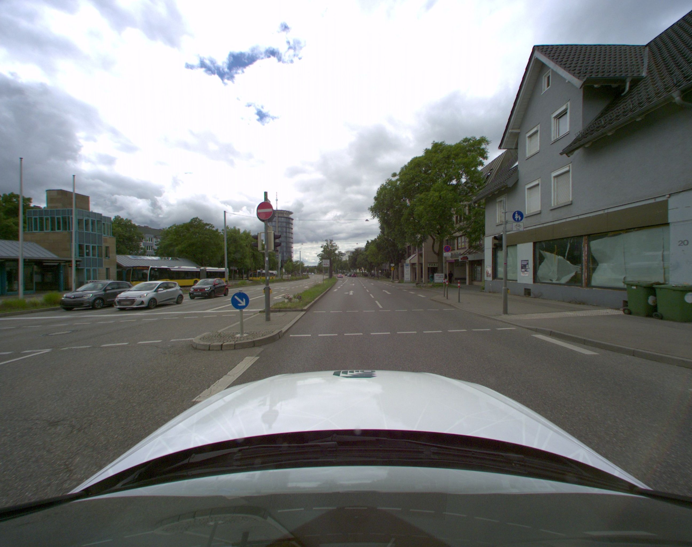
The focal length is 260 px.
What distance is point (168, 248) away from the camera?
53.9 meters

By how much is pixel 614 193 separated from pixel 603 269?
278 cm

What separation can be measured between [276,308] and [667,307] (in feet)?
41.0

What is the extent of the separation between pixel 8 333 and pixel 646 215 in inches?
783

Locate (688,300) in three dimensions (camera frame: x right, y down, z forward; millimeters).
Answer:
(9089, 751, 6959)

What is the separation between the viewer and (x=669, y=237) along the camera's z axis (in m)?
7.61

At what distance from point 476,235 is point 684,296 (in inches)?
591

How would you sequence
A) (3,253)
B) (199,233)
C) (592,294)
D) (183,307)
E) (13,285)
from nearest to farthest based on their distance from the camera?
(592,294)
(183,307)
(3,253)
(13,285)
(199,233)

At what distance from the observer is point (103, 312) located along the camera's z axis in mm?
13207

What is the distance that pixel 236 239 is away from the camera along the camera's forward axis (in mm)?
73331

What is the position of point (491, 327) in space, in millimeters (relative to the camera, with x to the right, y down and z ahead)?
(3893, 1504, 7186)

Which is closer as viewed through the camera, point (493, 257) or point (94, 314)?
point (94, 314)

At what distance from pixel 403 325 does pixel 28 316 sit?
17518 millimetres

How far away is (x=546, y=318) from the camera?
7840 millimetres

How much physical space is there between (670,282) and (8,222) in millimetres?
69601

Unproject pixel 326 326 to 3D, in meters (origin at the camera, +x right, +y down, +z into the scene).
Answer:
(-0.69, 1.55, 7.43)

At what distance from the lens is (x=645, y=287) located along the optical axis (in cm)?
774

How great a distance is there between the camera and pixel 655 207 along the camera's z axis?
7.92m

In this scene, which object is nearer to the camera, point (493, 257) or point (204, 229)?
point (493, 257)

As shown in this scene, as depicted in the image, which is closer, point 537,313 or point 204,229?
point 537,313

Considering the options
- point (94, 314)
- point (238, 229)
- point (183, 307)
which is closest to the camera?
point (94, 314)

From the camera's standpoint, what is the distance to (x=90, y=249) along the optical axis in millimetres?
29223

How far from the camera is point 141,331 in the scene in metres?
7.43
